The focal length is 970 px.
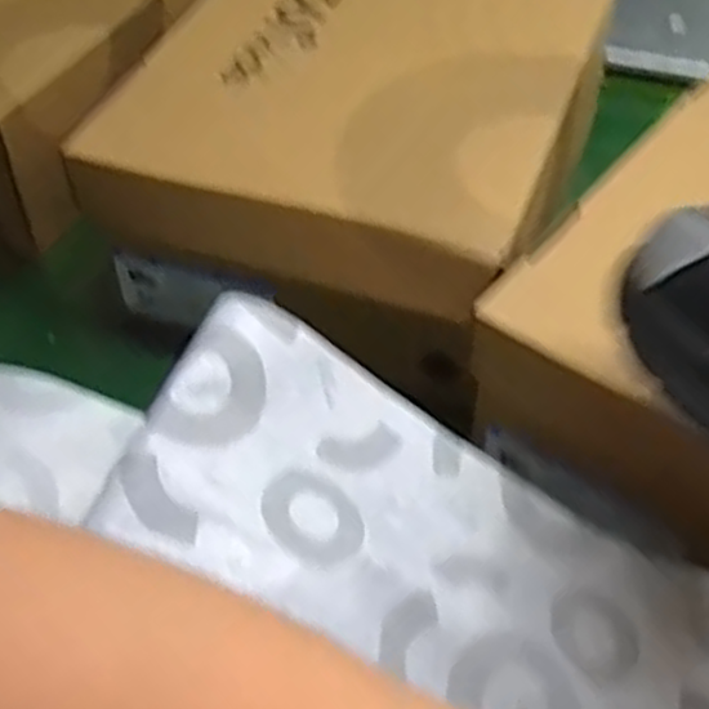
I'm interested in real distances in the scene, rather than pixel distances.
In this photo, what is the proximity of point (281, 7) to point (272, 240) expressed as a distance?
7.49 inches

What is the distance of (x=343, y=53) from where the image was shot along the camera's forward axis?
22.80 inches

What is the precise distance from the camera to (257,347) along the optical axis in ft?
1.106

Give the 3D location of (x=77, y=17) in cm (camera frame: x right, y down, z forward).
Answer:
(-17.3, -21.1, 59.6)

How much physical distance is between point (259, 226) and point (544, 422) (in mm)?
180

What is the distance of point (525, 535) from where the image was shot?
360 mm

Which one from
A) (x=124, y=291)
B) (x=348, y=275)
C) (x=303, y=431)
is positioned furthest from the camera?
(x=124, y=291)

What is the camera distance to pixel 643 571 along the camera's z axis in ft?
1.216

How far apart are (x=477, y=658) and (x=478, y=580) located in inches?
1.12

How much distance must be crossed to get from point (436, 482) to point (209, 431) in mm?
90

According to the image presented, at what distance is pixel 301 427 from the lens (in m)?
0.335

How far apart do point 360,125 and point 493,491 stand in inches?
10.25

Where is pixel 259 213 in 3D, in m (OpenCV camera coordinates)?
(-0.048, -0.071, 0.486)

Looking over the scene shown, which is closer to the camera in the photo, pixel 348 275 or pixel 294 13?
pixel 348 275

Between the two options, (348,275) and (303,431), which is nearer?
(303,431)

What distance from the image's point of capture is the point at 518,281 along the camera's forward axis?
0.451 meters

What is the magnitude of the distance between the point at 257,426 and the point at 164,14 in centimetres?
39.7

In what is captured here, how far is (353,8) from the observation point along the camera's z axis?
60.5 centimetres

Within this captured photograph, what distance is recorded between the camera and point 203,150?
0.511 metres

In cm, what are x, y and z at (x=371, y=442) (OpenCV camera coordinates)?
(0.6, 3.2, 35.0)

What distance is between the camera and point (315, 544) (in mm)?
307

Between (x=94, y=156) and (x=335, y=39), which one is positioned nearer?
(x=94, y=156)

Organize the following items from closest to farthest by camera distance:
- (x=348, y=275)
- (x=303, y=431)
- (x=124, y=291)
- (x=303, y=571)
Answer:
(x=303, y=571)
(x=303, y=431)
(x=348, y=275)
(x=124, y=291)
